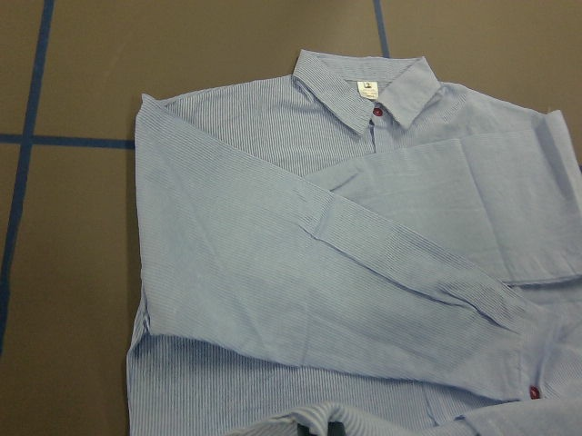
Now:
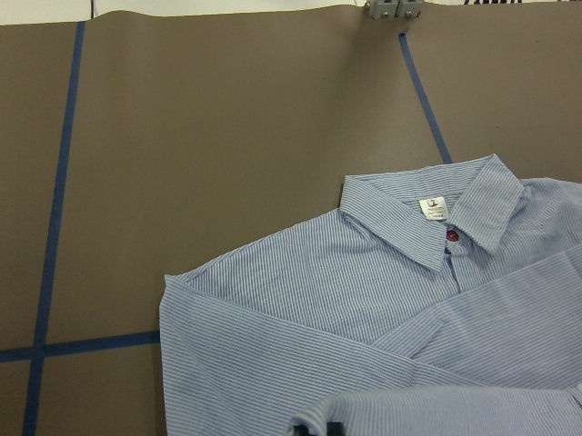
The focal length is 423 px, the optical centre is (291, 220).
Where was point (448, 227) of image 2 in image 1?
[376, 105]
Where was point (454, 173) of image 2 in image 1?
[388, 66]
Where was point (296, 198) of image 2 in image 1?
[258, 60]
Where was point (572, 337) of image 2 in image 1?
[448, 195]
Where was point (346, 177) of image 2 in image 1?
[302, 51]
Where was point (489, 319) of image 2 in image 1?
[392, 173]
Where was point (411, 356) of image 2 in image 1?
[330, 190]
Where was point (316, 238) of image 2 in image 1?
[271, 94]
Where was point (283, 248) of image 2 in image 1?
[242, 96]
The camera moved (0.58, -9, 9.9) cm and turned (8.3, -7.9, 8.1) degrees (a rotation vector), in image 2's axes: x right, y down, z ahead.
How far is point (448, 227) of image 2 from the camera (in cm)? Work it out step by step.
Match in image 1: (376, 105)
Lens distortion: small
With the camera's turn undone = (376, 105) rotated by (-8.3, 7.9, -8.1) degrees = (422, 151)
Parallax in y = 151 - 227 = -76 px
Pixels from centre = 151 - 220 = -69 px
Depth = (focal length * move down - pixels from centre * move ahead) / parallax = (423 * (-9) - (-69) * 9.9) / (-76) = (-3807 - (-683.1)) / (-76) = -3123.9 / (-76) = 41.1 cm
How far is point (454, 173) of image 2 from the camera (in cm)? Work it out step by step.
Match in image 1: (388, 66)
Lens distortion: small
With the camera's turn undone = (388, 66) rotated by (-8.3, 7.9, -8.1) degrees = (427, 112)
Parallax in y = 112 - 173 = -61 px
Pixels from centre = 112 - 220 = -108 px
Depth = (focal length * move down - pixels from centre * move ahead) / parallax = (423 * (-9) - (-108) * 9.9) / (-61) = (-3807 - (-1069.2)) / (-61) = -2737.8 / (-61) = 44.9 cm
